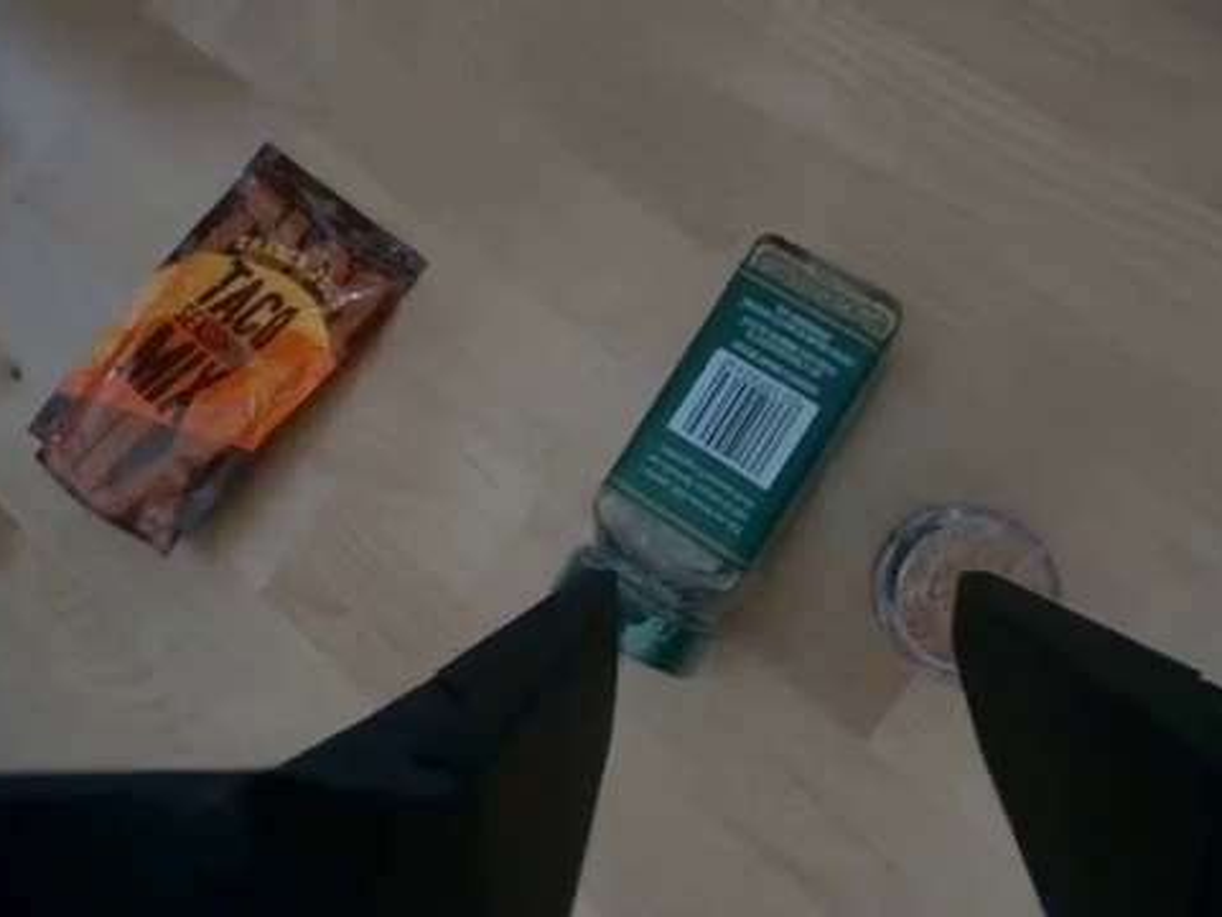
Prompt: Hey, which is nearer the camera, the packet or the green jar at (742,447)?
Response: green jar

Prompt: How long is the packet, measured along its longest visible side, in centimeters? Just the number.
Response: 12.4

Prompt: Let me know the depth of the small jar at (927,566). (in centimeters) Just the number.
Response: 22.7

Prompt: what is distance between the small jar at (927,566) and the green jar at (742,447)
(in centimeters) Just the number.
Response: 6.8

